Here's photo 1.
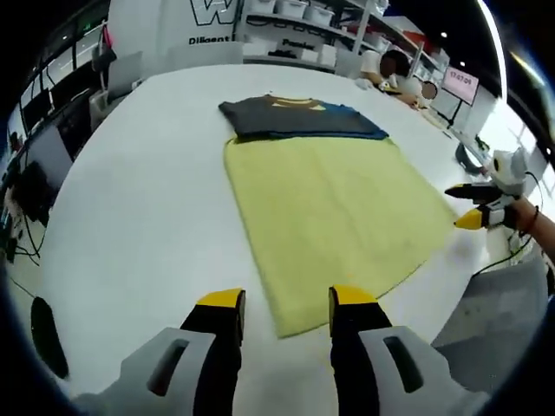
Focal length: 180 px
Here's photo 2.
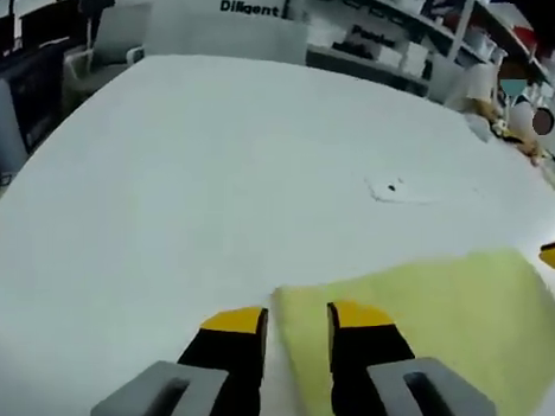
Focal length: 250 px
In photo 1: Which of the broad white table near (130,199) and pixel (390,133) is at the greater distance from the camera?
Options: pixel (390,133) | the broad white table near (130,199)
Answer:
pixel (390,133)
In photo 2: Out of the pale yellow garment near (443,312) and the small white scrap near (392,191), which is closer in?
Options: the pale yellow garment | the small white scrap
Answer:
the pale yellow garment
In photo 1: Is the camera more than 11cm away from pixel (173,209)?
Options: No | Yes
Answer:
Yes
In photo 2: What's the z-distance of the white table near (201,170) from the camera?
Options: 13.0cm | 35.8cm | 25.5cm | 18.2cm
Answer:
25.5cm
